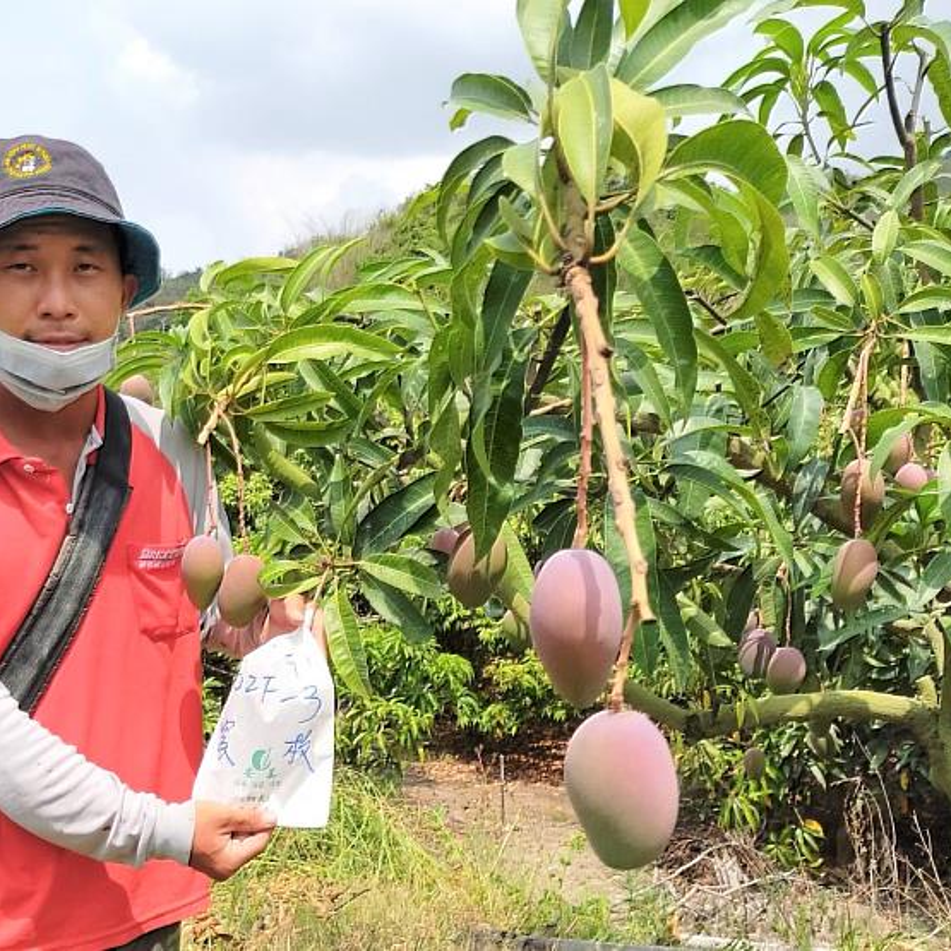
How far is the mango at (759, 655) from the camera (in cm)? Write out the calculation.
Endpoints: (766, 628), (745, 675)
Actual size ≈ 7.4 cm
Size in the image = √((766 − 745)² + (675 − 628)²) = 51 px
Focal length ≈ 1150 px
Distance from the camera = focal length × actual size ÷ size in the image = 1150 × 7.4 ÷ 51 = 166.9 cm
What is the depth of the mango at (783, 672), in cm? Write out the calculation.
Endpoints: (785, 646), (785, 693)
Actual size ≈ 6.7 cm
Size in the image = 693 − 646 = 47 px
Distance from the camera = focal length × actual size ÷ size in the image = 1150 × 6.7 ÷ 47 = 163.9 cm
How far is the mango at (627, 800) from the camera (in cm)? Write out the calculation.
Endpoints: (621, 710), (620, 870)
Actual size ≈ 8.7 cm
Size in the image = √((621 − 620)² + (870 − 710)²) = 160 px
Distance from the camera = focal length × actual size ÷ size in the image = 1150 × 8.7 ÷ 160 = 62.5 cm
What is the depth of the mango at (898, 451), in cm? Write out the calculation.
Endpoints: (911, 436), (887, 471)
Actual size ≈ 5.3 cm
Size in the image = √((911 − 887)² + (471 − 436)²) = 42 px
Distance from the camera = focal length × actual size ÷ size in the image = 1150 × 5.3 ÷ 42 = 145.1 cm
